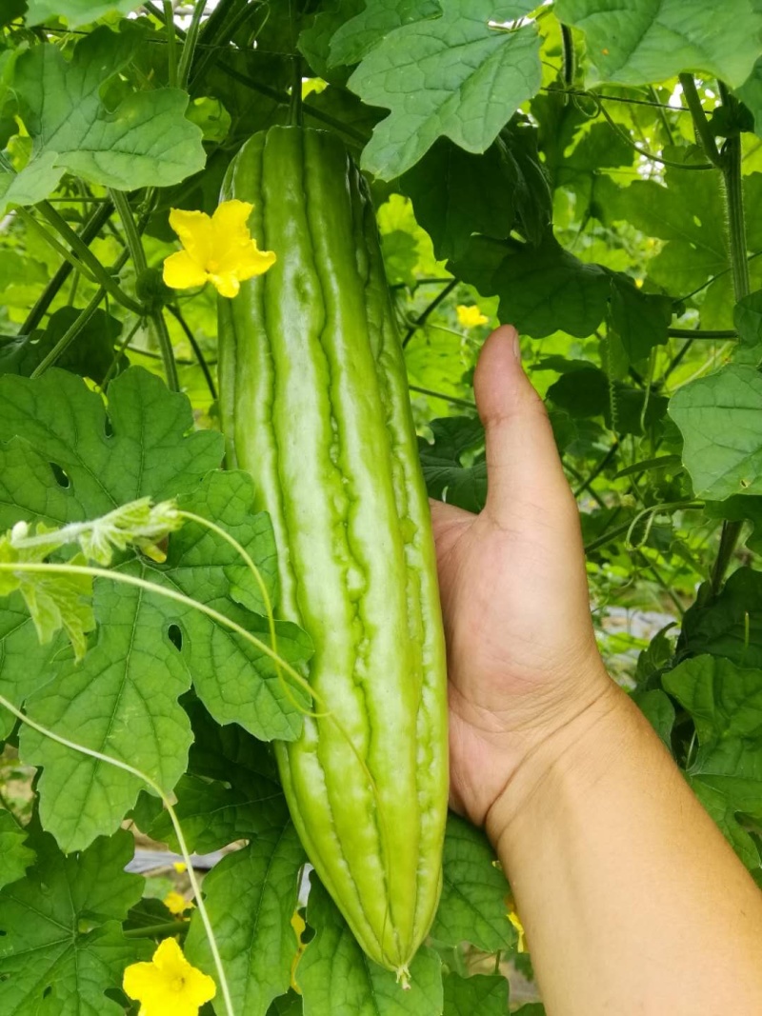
Between the spot at 751,697 and the spot at 407,646, which is nearer the lens? spot at 407,646
Under 40 inches from the camera, the bitter gourd? yes
Check which of the spot at 462,39 and the spot at 722,628 is farther from the camera. spot at 722,628
what's the real distance the bitter gourd at 341,535 to the spot at 407,646
In inches, please. Just the number. 1.6
What is the true 3D distance from the spot at 462,39 to the spot at 722,628 (inches)? Just the number. 11.0
